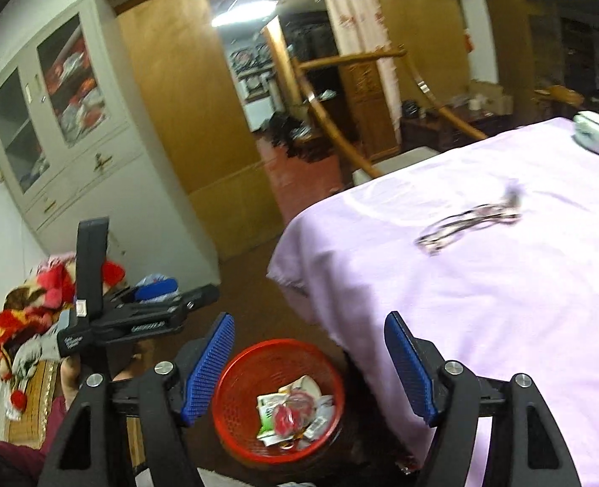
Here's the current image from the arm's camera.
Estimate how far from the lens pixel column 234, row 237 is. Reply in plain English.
The depth of pixel column 234, row 237 is 174.0 centimetres.
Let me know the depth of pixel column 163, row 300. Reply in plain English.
Pixel column 163, row 300 appears at a camera distance of 20.0 centimetres.
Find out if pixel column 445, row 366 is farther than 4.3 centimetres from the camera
Yes
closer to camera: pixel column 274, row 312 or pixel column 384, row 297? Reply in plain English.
Comparing how far pixel column 274, row 312 and pixel column 384, row 297 are from the camera, the nearer is pixel column 384, row 297.
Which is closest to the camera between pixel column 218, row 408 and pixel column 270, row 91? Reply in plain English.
Of the two, pixel column 218, row 408 and pixel column 270, row 91, the one nearest the camera is pixel column 218, row 408.
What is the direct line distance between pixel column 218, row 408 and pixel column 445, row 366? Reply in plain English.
The Euclidean distance from pixel column 218, row 408 to pixel column 445, row 366 measures 38.6 centimetres.
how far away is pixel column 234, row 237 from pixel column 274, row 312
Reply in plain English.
A straight line from pixel column 274, row 312 to pixel column 234, row 237 would be 71.8 centimetres long.
